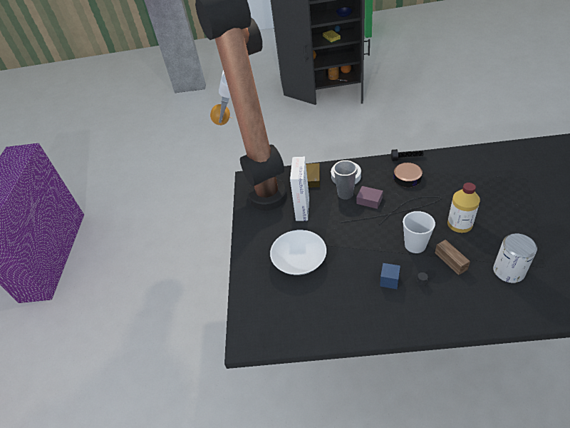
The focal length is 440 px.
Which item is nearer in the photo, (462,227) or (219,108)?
(462,227)

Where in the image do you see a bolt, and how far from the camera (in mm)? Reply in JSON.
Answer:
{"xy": [407, 154], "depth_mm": 1448}

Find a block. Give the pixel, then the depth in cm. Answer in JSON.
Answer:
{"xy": [390, 275], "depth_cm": 110.6}

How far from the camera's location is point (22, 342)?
1.941 meters

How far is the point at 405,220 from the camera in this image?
117.0cm

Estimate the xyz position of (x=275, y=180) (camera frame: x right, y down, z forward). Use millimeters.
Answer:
(-29, -101, 1348)

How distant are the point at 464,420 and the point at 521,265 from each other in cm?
76.1

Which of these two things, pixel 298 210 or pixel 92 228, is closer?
pixel 298 210

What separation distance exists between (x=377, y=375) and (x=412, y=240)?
739 millimetres

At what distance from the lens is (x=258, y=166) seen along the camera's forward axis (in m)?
1.269

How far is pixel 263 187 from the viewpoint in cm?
133.8

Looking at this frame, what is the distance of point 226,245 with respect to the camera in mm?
2198

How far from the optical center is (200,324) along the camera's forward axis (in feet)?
6.240

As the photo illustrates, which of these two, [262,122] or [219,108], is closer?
[262,122]

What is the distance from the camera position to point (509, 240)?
105.6 cm

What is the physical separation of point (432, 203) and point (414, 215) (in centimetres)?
16.5

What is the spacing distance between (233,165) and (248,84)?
1513mm

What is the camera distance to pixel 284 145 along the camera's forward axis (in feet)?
8.895

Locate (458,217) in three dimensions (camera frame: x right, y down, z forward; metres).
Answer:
(0.470, 0.011, 1.195)

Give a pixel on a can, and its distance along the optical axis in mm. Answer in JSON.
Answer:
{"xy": [407, 175], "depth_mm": 1363}
